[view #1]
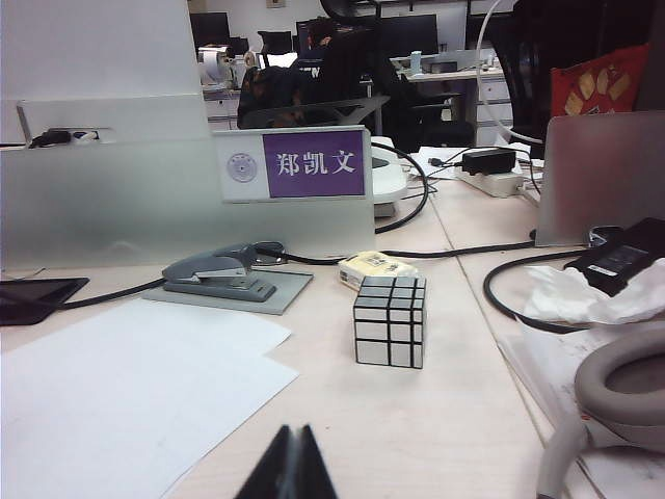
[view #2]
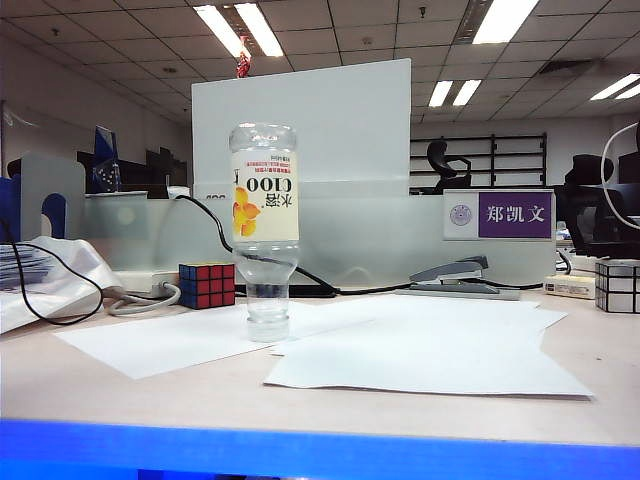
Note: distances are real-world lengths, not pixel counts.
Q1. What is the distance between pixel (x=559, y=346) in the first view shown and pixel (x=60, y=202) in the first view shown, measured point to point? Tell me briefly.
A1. Estimated: 24.0 in.

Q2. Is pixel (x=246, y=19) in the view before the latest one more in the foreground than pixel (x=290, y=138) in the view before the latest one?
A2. nope

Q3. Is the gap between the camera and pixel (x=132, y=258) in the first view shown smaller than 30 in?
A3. yep

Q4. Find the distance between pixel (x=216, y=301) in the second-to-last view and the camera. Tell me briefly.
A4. Estimated at 20.7 in.

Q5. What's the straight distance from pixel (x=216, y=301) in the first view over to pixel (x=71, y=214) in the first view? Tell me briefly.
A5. I get 10.3 in.

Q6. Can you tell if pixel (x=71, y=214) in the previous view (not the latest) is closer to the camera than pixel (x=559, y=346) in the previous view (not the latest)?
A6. nope

